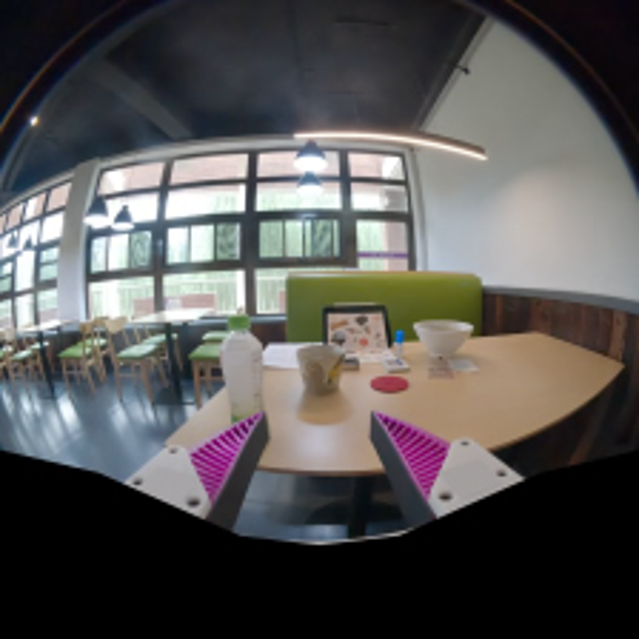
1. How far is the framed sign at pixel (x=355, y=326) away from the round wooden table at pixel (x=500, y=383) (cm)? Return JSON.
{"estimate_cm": 56}
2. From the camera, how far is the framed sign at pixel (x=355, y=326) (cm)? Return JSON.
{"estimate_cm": 92}
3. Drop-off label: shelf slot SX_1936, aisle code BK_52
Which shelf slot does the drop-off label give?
The label gives shelf slot SX_1936.
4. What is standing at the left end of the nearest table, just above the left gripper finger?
A bottle with a green cap
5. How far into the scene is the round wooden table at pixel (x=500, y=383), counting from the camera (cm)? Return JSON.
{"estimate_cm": 46}
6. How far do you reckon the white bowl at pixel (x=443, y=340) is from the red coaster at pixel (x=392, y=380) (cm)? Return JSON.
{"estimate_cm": 22}
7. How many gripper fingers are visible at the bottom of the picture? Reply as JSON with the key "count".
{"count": 2}
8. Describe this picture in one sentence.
A gripper with two magenta-ribbed fingers faces a wooden table holding several items, in a dining area with large windows and green seating.
